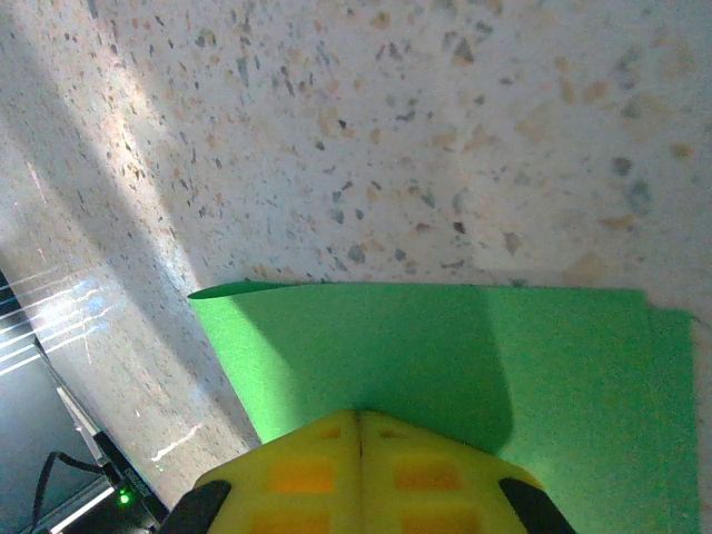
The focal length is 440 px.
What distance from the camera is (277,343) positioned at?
0.10 m

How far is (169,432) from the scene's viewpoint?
0.762ft

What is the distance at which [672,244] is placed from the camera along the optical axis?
0.04 metres

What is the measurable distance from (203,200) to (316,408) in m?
0.05

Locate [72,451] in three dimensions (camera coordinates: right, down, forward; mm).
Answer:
(-445, 281, 674)

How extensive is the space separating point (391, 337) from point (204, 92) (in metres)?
0.06

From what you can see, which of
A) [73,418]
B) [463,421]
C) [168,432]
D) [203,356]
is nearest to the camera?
[463,421]

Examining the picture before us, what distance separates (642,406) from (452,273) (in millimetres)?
27

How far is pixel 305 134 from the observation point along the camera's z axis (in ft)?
0.22

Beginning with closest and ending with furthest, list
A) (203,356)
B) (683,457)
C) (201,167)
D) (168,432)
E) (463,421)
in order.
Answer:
(683,457), (463,421), (201,167), (203,356), (168,432)

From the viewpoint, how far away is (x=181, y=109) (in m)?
0.09

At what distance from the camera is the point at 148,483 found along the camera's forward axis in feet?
1.27

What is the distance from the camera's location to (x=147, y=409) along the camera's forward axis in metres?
0.25

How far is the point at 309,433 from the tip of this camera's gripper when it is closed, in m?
0.02

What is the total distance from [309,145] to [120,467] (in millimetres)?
472

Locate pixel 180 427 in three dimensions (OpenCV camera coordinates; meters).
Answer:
(-0.086, 0.076, 0.211)

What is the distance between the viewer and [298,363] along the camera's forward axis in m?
0.10

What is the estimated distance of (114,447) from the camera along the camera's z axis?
1.449 feet

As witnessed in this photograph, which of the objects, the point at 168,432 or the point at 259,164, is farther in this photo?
the point at 168,432

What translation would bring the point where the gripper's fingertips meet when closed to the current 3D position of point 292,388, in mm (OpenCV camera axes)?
(-17, -7, 10)

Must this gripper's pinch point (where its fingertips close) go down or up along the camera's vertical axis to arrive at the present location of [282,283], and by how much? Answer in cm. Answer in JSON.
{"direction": "up", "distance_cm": 3.2}

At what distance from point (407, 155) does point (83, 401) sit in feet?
1.75

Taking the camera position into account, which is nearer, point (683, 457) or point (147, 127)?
point (683, 457)

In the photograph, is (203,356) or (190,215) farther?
(203,356)

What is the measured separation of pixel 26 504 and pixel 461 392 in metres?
0.83

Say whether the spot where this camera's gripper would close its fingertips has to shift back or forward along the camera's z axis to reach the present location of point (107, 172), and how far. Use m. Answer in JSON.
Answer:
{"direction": "forward", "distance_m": 0.040}

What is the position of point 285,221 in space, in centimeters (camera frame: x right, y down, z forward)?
(-1.3, -0.9, 8.2)
